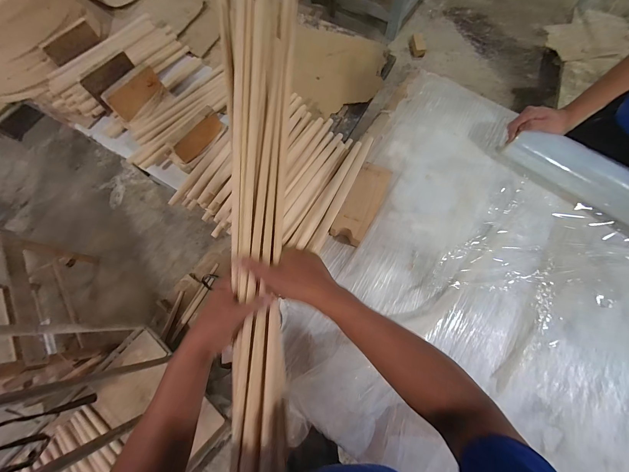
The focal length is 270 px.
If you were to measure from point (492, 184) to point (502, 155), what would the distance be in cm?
7.9

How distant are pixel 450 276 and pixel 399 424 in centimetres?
34.5

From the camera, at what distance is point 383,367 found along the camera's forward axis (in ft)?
1.18

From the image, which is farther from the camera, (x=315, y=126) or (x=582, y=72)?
(x=582, y=72)

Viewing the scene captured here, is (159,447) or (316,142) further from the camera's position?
(316,142)

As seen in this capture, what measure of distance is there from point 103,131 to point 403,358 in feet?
3.21

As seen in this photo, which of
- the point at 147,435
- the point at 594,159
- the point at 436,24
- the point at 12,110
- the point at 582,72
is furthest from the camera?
the point at 436,24

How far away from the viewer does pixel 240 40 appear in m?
0.41

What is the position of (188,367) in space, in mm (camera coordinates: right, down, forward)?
(-177, 184, 375)

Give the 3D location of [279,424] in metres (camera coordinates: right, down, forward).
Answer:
(-0.054, 0.287, 0.409)

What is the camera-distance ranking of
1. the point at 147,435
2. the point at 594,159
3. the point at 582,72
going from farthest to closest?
the point at 582,72
the point at 594,159
the point at 147,435

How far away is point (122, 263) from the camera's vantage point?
4.900 ft

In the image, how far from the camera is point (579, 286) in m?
0.63

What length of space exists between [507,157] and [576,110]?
16.9 centimetres

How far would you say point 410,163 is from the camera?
29.40 inches

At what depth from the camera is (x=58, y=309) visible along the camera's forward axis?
135.0 centimetres

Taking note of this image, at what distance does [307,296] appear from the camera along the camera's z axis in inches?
14.97

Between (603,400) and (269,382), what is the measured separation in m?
0.71

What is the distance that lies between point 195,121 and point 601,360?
1.07 m

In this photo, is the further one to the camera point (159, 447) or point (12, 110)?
point (12, 110)

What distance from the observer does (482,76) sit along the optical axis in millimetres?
1802

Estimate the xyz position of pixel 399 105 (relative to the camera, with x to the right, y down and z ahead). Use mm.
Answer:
(258, -397, 816)

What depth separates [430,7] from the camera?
2.02 meters
